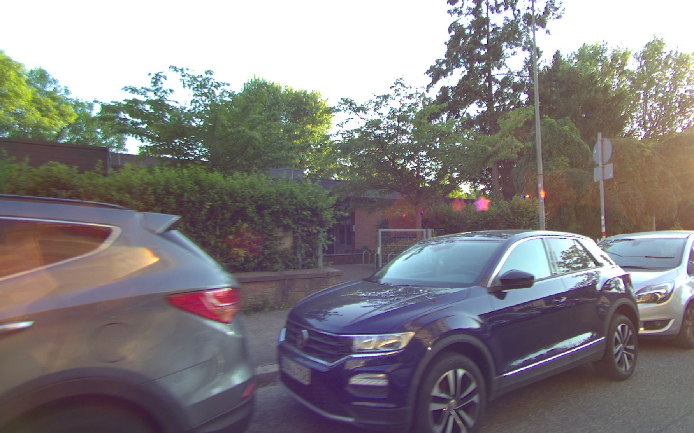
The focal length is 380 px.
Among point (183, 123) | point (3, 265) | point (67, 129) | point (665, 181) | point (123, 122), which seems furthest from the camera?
point (67, 129)

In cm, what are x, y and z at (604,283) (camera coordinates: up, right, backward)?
(-67, 267, -397)

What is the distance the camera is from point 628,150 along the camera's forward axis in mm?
16066

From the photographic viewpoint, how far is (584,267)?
4.06 metres

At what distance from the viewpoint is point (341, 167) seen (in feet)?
54.2

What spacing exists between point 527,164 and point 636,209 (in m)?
4.63

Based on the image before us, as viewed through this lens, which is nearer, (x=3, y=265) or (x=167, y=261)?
(x=3, y=265)

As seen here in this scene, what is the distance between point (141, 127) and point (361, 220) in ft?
44.0

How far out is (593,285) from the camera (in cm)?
395

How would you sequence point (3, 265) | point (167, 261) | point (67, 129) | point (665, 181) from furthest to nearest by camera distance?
point (67, 129), point (665, 181), point (167, 261), point (3, 265)

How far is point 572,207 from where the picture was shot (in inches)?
667

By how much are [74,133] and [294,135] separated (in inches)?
1364

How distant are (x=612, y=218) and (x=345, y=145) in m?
11.5

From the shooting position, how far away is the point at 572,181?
16.4m

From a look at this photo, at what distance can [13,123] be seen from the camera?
29676 mm

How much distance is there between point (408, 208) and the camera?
16.6 metres

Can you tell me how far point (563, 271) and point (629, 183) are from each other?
15521mm

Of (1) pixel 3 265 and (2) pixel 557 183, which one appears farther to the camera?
(2) pixel 557 183

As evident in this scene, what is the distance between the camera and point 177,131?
8.98 meters

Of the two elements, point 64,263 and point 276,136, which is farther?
point 276,136

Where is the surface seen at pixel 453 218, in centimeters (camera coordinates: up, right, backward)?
(-6, 390, -1410)

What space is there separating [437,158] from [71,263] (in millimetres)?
13063

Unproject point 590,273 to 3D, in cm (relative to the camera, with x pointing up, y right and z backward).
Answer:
(-58, 257, -405)
